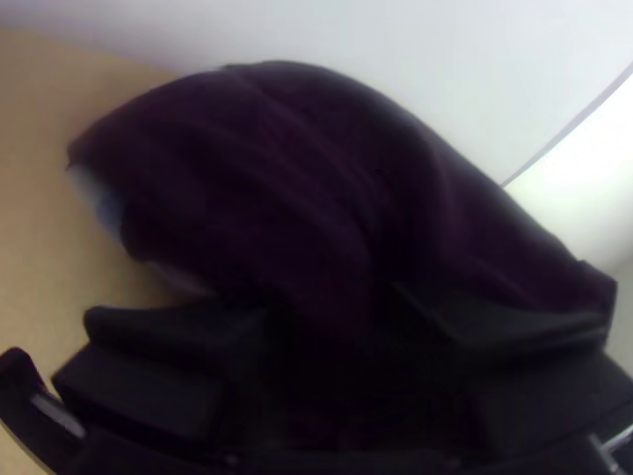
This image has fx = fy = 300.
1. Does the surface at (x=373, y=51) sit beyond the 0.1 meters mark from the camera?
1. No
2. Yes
2. Yes
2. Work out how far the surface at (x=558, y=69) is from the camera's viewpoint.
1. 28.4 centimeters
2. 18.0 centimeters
1. 28.4 centimeters
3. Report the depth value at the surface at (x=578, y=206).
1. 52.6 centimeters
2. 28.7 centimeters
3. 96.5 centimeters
1. 52.6 centimeters
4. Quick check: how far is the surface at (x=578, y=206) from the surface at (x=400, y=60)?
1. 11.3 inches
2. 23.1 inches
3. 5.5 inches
2. 23.1 inches
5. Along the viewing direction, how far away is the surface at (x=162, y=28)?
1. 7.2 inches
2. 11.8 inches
2. 11.8 inches
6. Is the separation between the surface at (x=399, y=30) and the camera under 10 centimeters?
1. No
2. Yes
1. No
